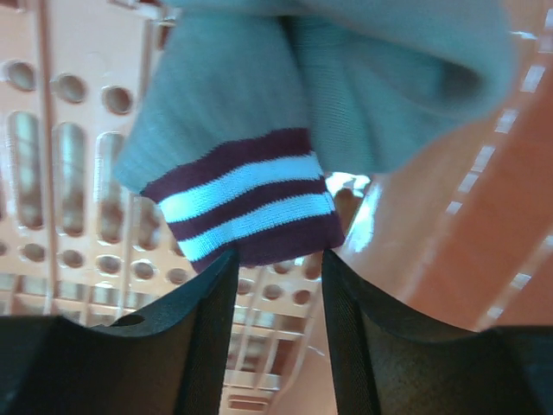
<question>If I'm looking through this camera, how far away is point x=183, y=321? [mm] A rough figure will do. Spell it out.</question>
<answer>sixty-nine millimetres</answer>
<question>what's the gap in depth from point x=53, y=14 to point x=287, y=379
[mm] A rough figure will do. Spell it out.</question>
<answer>one hundred millimetres</answer>
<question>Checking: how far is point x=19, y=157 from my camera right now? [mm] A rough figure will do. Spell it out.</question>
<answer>one hundred thirty millimetres</answer>
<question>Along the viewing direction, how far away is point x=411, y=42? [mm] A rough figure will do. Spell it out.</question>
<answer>one hundred millimetres</answer>
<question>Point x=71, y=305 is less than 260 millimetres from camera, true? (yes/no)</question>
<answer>yes</answer>
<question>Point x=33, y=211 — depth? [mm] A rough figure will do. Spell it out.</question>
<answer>one hundred forty-two millimetres</answer>
